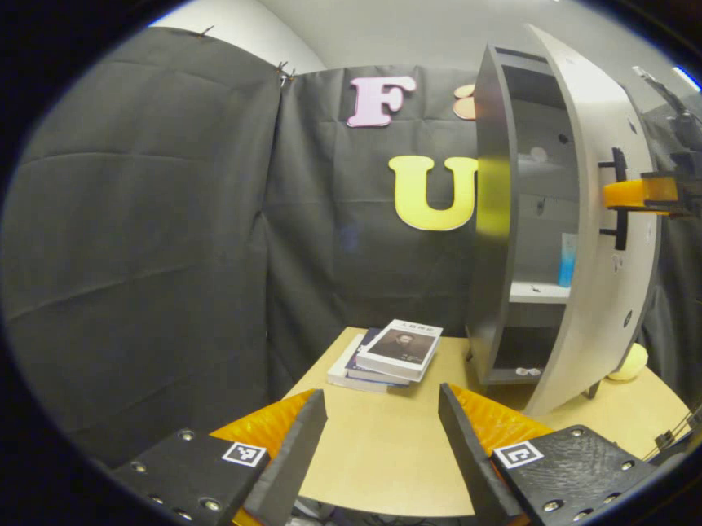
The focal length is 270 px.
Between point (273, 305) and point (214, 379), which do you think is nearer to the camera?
point (214, 379)

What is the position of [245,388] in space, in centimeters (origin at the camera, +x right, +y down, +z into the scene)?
(-45.9, 58.7, 91.3)

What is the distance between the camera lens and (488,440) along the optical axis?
76mm

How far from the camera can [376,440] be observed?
44.1 centimetres

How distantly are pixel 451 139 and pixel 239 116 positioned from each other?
2.833ft

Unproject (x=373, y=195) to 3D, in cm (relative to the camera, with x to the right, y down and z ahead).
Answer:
(8.1, -29.7, 97.8)

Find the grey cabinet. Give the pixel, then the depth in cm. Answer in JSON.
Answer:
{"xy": [493, 216], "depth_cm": 50.5}

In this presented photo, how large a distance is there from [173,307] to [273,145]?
0.851m

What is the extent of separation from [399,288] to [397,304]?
0.258 ft

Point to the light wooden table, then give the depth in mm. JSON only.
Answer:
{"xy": [383, 461], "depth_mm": 374}

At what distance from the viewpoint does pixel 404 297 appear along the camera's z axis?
3.298 feet

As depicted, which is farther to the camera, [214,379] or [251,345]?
[251,345]

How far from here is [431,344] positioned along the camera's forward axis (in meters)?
0.689

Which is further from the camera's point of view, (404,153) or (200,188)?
(404,153)

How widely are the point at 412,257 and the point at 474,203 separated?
339mm

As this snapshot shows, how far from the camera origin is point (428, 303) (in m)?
0.985

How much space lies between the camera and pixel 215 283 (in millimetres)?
843

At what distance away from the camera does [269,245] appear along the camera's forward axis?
3.496 ft

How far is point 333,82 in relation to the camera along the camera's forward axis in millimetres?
940
